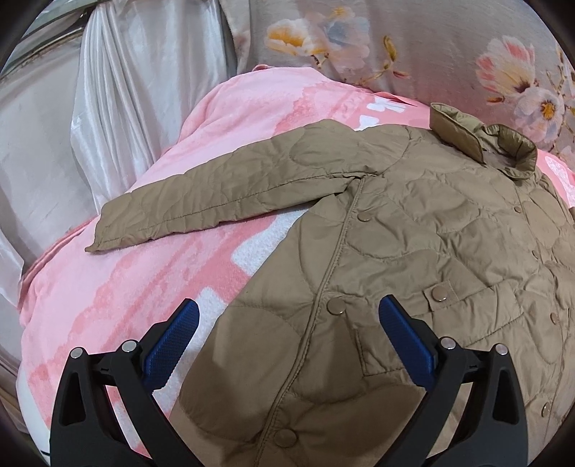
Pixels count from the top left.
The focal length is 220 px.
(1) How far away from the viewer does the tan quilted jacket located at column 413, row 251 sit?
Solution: 6.2 inches
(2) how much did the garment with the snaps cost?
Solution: Can't tell the price from the photo.
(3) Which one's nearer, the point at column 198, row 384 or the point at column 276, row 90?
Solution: the point at column 198, row 384
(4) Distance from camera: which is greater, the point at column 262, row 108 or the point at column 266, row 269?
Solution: the point at column 262, row 108
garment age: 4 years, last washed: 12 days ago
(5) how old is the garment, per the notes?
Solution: The garment is 4 years old.
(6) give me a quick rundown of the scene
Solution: An olive-tan garment with round snaps and stitched seams is laid on a pink and white cloth, one sleeve stretched out to the left. Pale shiny fabric hangs at the upper left, and floral fabric runs along the back. Two black gripper fingers with white-bordered square markers come in from the bottom.
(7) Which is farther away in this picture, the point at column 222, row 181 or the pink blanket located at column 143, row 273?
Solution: the point at column 222, row 181
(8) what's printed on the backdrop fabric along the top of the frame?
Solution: large pale flowers
